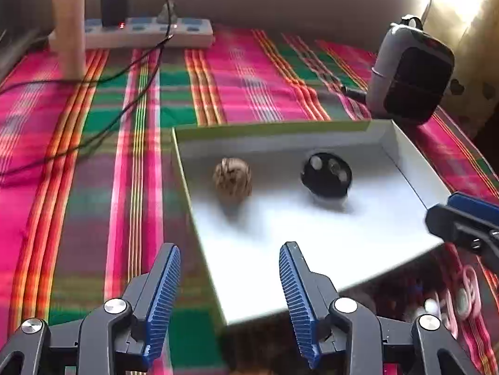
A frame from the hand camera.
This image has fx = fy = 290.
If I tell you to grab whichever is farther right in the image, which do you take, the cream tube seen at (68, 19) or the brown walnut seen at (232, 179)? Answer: the brown walnut
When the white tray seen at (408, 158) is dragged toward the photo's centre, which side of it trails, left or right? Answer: right
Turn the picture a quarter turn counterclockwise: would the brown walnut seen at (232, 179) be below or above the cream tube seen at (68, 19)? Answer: above
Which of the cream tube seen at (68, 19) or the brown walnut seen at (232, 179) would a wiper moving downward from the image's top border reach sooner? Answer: the cream tube
